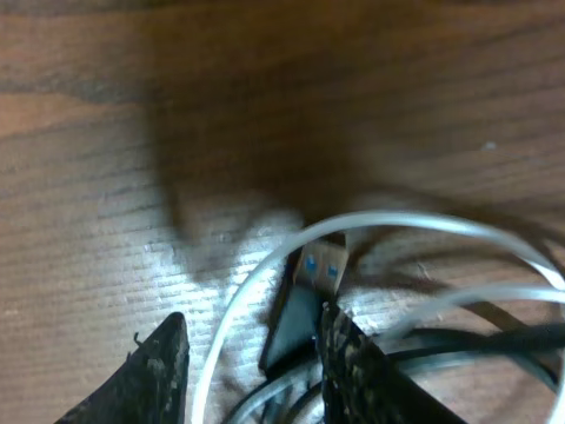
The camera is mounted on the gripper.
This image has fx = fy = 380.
* **d(the surface at (117,145), the surface at (337,243)):** 0.065 metres
* **nearest pick (the surface at (26,104), the surface at (18,348)):** the surface at (26,104)
* **depth to the surface at (337,243):** 0.107 metres
* **the surface at (104,265) camera depth:** 0.109 metres
